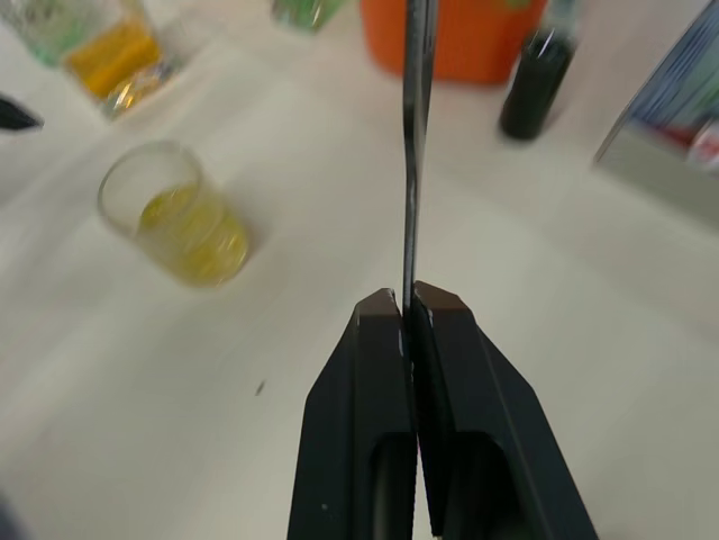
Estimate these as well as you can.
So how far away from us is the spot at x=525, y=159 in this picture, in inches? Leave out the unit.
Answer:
14.7
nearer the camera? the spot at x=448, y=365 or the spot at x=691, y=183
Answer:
spot at x=448, y=365
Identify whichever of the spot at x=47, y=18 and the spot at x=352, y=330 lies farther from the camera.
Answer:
spot at x=47, y=18
